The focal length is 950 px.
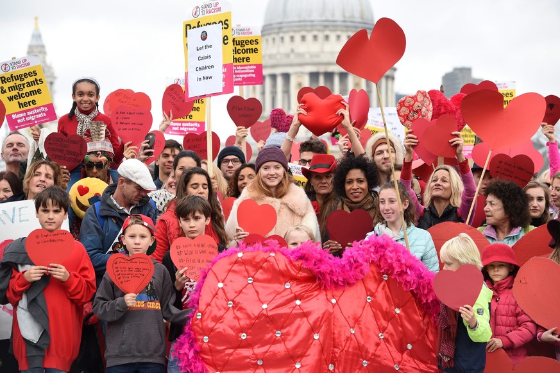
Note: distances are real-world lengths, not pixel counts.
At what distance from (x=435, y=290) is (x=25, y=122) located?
476 cm

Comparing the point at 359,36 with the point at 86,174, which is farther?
the point at 86,174

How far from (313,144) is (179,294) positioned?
284 centimetres

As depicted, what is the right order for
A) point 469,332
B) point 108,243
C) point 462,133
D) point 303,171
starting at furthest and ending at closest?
1. point 462,133
2. point 303,171
3. point 108,243
4. point 469,332

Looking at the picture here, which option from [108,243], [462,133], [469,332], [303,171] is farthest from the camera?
[462,133]

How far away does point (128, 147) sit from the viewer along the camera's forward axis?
779 centimetres

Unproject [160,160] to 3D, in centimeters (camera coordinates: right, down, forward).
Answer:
(-106, -23, 841)

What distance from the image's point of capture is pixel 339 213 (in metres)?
6.47

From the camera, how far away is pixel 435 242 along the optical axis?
6465mm

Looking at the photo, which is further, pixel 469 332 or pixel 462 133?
pixel 462 133

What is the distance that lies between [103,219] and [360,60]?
2.04 meters

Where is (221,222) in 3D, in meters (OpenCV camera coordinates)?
(-0.40, 0.25, 6.52)

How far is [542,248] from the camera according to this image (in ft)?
20.8

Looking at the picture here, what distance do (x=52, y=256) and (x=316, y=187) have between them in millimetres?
2303

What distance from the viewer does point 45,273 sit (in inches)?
233

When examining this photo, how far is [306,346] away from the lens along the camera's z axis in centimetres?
558

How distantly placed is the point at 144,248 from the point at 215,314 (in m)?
0.68

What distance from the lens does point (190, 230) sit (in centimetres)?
614

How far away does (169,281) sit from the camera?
19.5 ft

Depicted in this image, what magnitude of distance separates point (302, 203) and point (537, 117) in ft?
5.76

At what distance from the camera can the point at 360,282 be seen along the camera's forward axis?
5.68 m

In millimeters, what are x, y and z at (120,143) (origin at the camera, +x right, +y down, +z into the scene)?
(-1359, -367, 8125)
